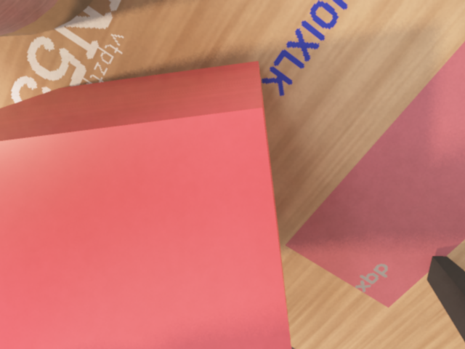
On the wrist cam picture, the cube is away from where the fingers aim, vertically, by 0.045 m up.
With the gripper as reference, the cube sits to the left.
